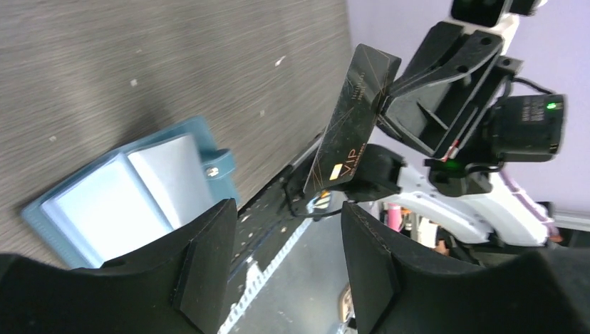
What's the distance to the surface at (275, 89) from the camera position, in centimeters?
45.1 cm.
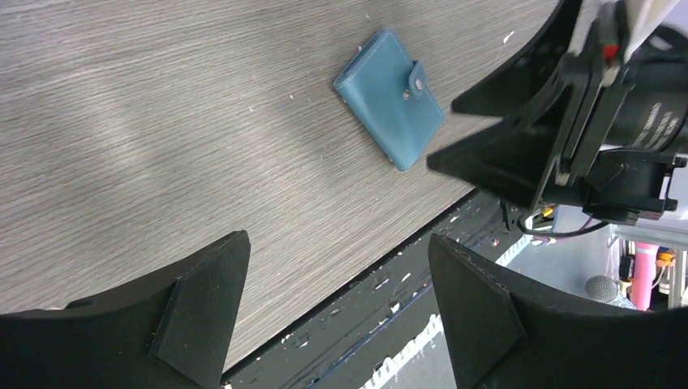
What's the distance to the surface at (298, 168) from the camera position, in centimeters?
28.2 cm.
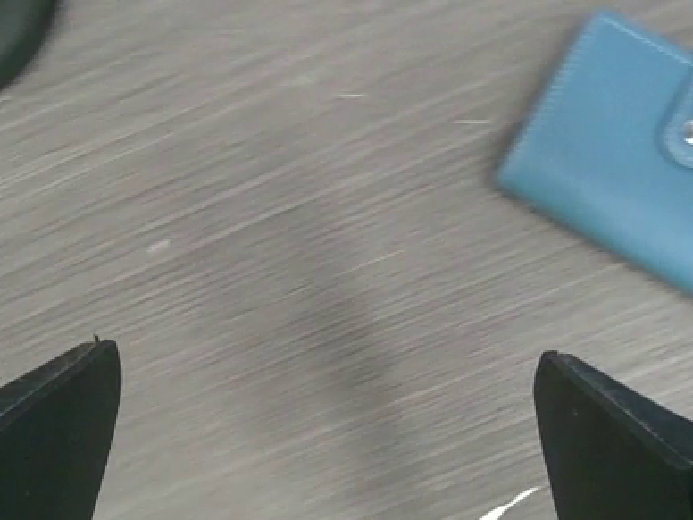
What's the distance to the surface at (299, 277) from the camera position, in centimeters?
30.0 cm.
